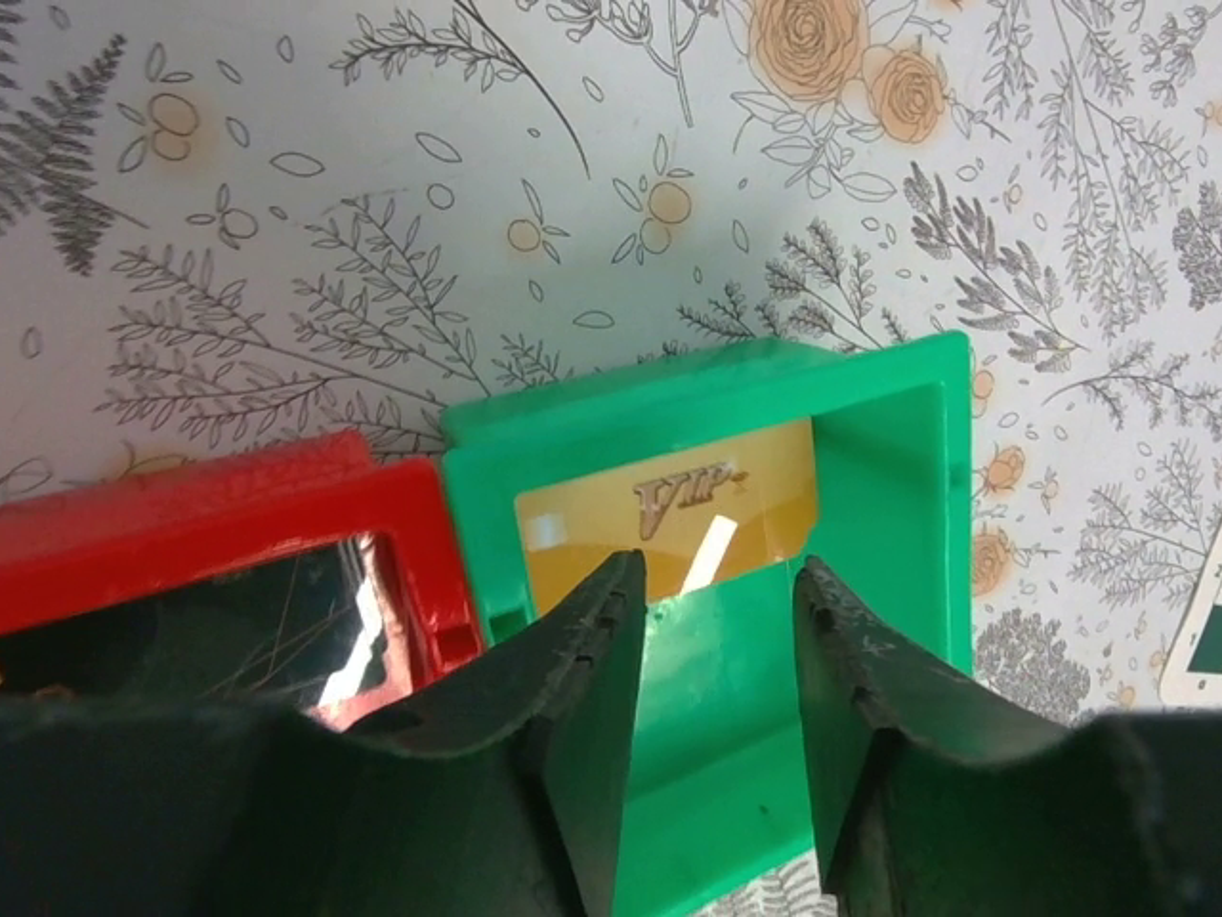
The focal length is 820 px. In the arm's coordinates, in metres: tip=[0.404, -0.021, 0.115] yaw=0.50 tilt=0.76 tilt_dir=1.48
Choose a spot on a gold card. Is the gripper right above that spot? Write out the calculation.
Gold card: pixel (709, 505)
Where the gripper would land: (594, 482)
Offset right in the image: about 0.033 m
Offset up in the image: about -0.011 m
Image right, in the arm's axes = (cos(yaw), sin(yaw)) = (cos(0.50), sin(0.50)) = (0.878, 0.479)
Image up, in the arm's axes = (-sin(yaw), cos(yaw)) = (-0.479, 0.878)
Move = offset right * image right + offset up * image up = 0.033 * (0.878, 0.479) + (-0.011) * (-0.479, 0.878) = (0.034, 0.006) m
New position = tip + move = (0.404, -0.021) + (0.034, 0.006) = (0.438, -0.015) m
Length of the move = sqrt(0.034^2 + 0.006^2) = 0.035 m
Lined up (within 0.02 m)? 0.035 >= 0.02, so no
